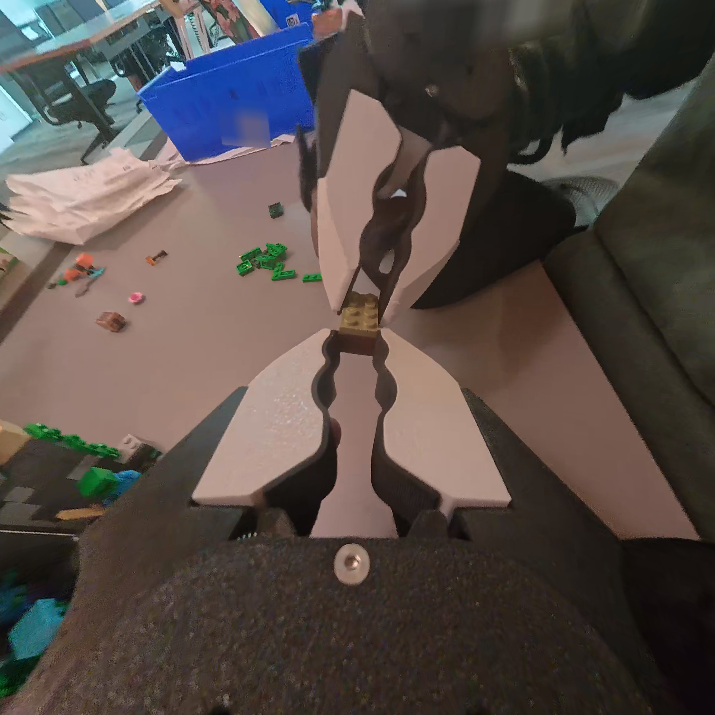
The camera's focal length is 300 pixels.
Can you tell how much farther the camera is from pixel (536,125) than from pixel (442,155), in m? Answer in JSON.
=> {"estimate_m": 0.115}
Please compare pixel (317,273) and pixel (62,63) and say which is nearer to the camera. Answer in JSON.
=> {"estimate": "pixel (317,273)"}
How far off is pixel (258,486) from whoever took this picture, in m? Answer in JSON.
=> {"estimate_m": 0.064}
